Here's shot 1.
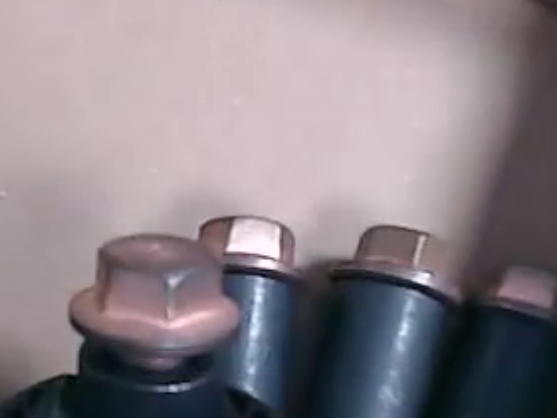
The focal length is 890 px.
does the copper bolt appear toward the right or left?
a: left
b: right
a

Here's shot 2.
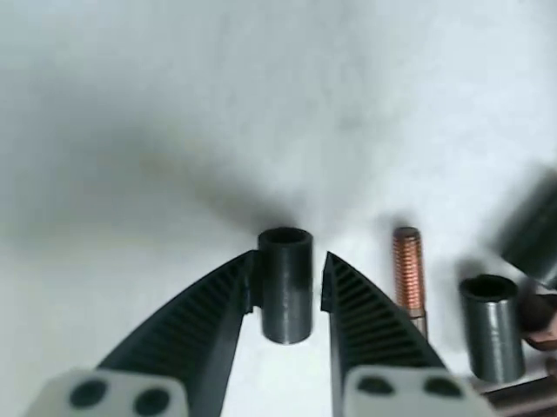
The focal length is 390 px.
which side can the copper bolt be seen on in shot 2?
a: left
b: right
b

